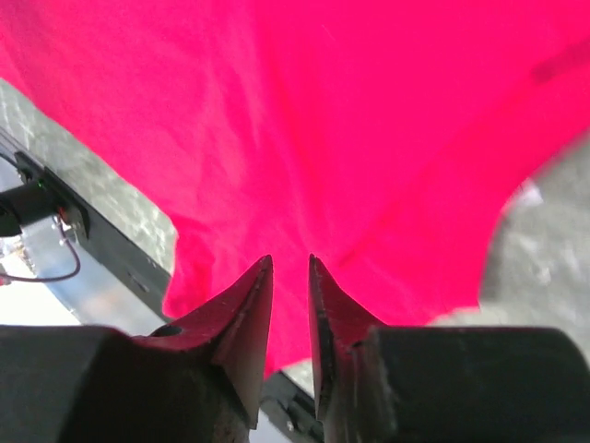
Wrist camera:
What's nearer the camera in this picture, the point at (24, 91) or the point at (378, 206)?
point at (378, 206)
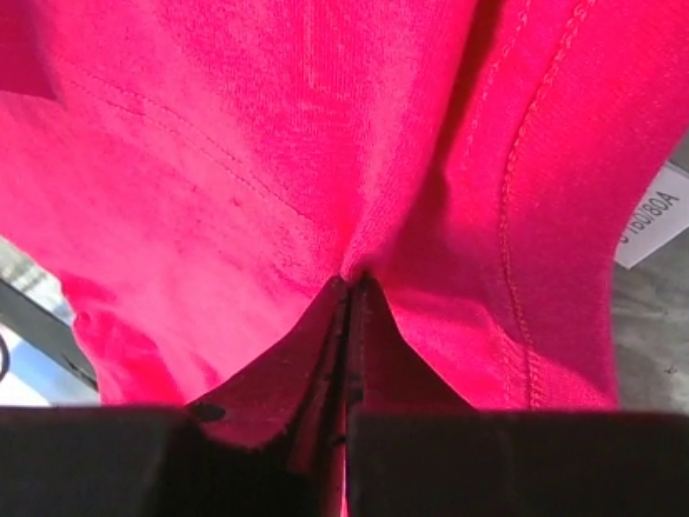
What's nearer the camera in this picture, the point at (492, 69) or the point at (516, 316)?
point at (492, 69)
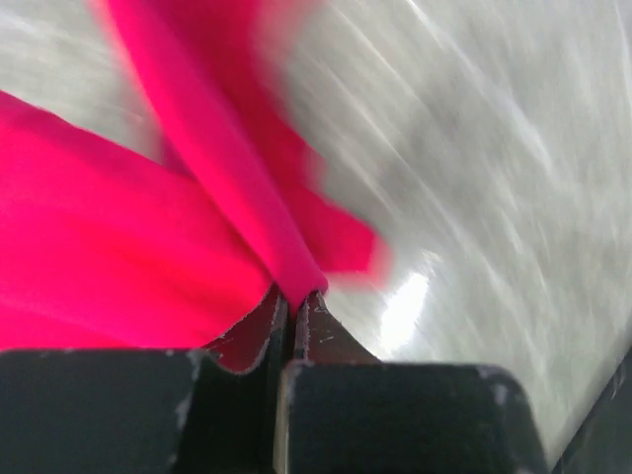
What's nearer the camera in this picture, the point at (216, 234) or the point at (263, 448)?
point at (263, 448)
